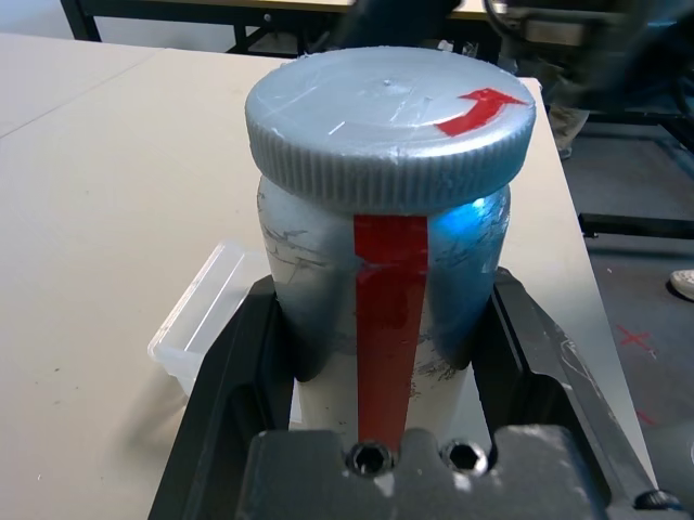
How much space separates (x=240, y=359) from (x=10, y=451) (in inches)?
7.90

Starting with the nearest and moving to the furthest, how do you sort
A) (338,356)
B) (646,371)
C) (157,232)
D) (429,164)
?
(429,164) < (338,356) < (157,232) < (646,371)

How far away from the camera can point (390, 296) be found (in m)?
0.078

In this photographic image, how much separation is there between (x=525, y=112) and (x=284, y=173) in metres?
0.042

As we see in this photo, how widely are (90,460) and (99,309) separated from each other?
0.341 ft

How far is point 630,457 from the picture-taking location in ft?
0.206

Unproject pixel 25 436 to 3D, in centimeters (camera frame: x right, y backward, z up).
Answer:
(-16.1, -21.1, -8.6)

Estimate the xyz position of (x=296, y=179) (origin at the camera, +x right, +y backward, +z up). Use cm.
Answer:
(-0.8, -6.8, 1.3)

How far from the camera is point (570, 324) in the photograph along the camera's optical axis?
0.278 meters

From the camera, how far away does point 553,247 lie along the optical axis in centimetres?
34.0

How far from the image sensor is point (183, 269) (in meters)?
0.313

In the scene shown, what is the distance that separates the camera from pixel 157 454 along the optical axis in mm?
211

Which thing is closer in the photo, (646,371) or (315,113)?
(315,113)

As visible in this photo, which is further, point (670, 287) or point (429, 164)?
point (670, 287)

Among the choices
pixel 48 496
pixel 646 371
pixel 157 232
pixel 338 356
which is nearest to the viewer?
pixel 338 356

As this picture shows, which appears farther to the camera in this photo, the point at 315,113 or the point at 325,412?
the point at 325,412

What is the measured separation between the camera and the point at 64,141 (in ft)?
1.452

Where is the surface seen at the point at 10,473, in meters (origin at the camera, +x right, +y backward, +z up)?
(-0.157, -0.198, -0.098)

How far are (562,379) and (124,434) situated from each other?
0.218m

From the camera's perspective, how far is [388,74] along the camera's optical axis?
0.086m

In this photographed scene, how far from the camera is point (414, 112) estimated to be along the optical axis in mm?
73

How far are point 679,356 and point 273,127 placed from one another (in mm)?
1421

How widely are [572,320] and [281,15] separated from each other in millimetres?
1035
